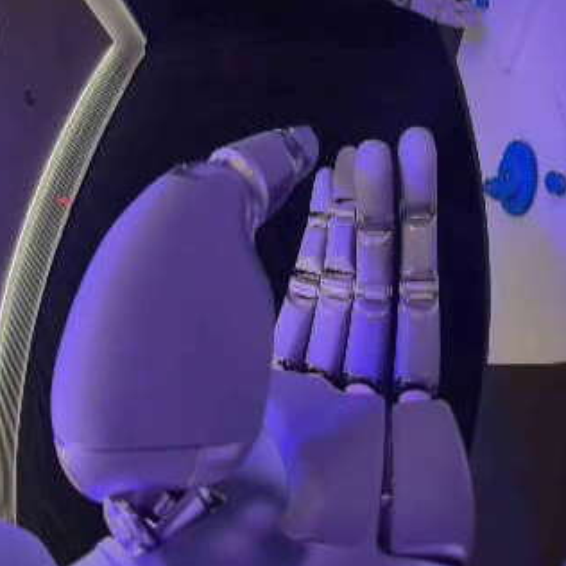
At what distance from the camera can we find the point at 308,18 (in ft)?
2.824

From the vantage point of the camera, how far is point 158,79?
1.082 metres

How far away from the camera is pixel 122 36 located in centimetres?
112.0

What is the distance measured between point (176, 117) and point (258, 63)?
45.0 cm

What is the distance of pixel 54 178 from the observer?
3.148 ft

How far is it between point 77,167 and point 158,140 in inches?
25.84

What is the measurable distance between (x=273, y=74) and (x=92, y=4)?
1568mm

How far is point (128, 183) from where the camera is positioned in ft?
3.230

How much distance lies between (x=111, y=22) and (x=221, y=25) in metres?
0.962

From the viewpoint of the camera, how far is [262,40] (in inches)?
35.87

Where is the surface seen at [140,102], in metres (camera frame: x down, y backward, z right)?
(-0.825, -1.090, -0.829)

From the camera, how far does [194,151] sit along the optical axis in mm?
904

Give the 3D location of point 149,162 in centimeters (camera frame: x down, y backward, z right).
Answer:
(-44.4, -96.9, -62.8)

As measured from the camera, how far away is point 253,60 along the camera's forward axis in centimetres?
90.1

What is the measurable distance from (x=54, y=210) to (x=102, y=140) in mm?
468

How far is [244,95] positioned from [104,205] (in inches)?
32.94

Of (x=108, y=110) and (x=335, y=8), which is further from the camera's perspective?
(x=108, y=110)

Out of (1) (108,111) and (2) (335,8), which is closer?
(2) (335,8)

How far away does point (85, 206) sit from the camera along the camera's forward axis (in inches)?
41.08

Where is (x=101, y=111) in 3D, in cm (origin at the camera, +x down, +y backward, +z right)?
(-86.0, -112.5, -118.6)
